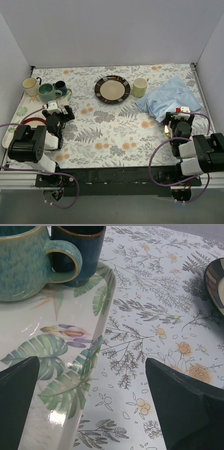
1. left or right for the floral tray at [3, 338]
left
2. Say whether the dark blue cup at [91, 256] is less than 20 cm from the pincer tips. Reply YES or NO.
YES
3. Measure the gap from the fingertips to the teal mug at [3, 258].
12.7 cm
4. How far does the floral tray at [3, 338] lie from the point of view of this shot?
20.3 cm
